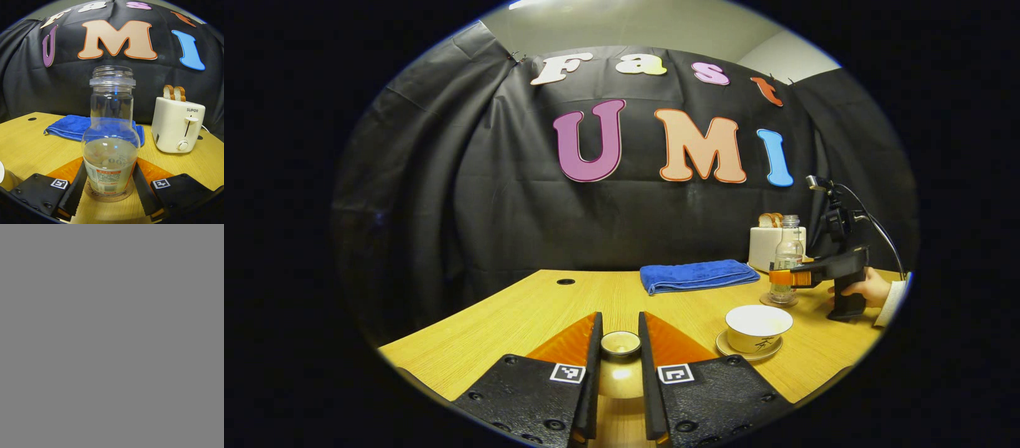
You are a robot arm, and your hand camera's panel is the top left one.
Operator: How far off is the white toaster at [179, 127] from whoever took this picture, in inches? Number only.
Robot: 8.0
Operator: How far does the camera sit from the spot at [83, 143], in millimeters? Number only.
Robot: 95
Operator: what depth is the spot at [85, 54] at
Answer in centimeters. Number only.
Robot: 39.5
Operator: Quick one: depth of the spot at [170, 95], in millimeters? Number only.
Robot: 267
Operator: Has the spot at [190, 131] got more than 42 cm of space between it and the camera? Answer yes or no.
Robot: no
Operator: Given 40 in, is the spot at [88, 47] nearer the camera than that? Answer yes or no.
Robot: yes
